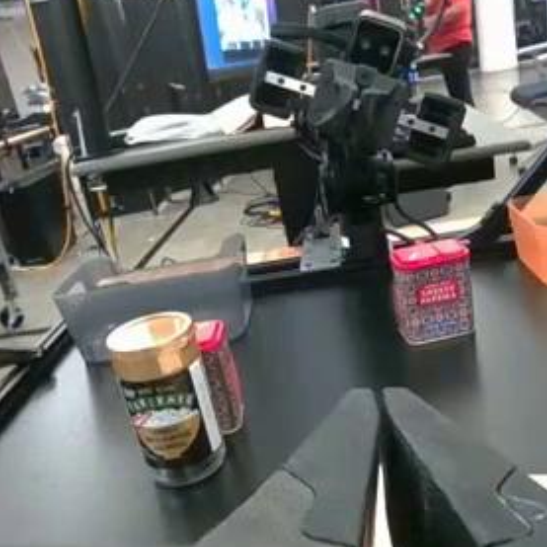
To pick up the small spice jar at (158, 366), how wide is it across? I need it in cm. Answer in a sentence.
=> Edge to edge, the small spice jar at (158, 366) spans 5.6 cm.
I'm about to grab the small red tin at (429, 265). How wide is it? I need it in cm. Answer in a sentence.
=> To fit around the small red tin at (429, 265), the fingers should spread 6.9 cm.
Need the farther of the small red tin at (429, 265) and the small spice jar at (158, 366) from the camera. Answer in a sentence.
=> Between the small red tin at (429, 265) and the small spice jar at (158, 366), the object deeper in the scene is the small red tin.
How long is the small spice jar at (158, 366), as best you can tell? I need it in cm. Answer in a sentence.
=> The longest visible dimension of the small spice jar at (158, 366) is 12.3 cm.
